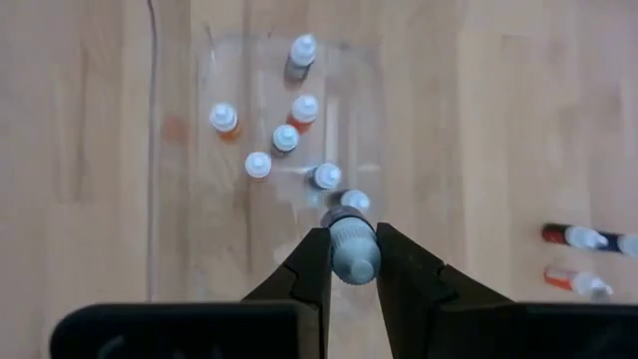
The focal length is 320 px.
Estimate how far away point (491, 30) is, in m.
0.303
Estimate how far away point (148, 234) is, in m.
0.231
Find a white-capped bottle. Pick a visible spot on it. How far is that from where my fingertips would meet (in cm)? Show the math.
Where the fingertips would meet: pixel (351, 236), depth ≈ 10.9 cm
White-capped bottle: pixel (302, 55), depth ≈ 22.2 cm
Forward = object depth - fingertip depth = 22.2 - 10.9 = 11.3 cm
Right of the fingertips ≈ -2.3 cm
Down from the fingertips ≈ -10.6 cm
Distance = √(forward² + right² + down²) = √(11.3² + (-2.3)² + (-10.6)²) = 15.7 cm
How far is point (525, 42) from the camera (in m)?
0.311
